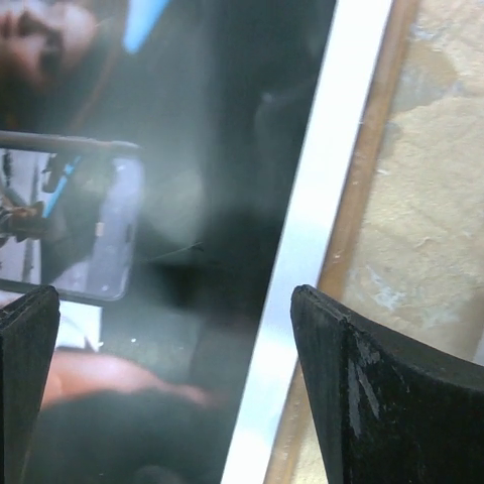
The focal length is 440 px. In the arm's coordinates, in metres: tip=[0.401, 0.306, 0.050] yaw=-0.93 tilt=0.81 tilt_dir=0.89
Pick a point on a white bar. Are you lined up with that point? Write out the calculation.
White bar: pixel (359, 20)
Going straight down, the gripper lands at: (195, 277)
Gap right in the image ≈ 0.059 m
Gap up in the image ≈ 0.094 m
Image right, in the arm's axes = (cos(yaw), sin(yaw)) = (cos(-0.93), sin(-0.93)) = (0.598, -0.802)
Image up, in the arm's axes = (-sin(yaw), cos(yaw)) = (0.802, 0.598)
Move = gap right · image right + gap up · image up = 0.059 · (0.598, -0.802) + 0.094 · (0.802, 0.598) = (0.111, 0.009) m
Target = tip + move = (0.401, 0.306) + (0.111, 0.009) = (0.512, 0.315) m
Length of the move = √(0.111² + 0.009²) = 0.111 m
Lined up (within 0.02 m)? 0.111 ≥ 0.02, so no
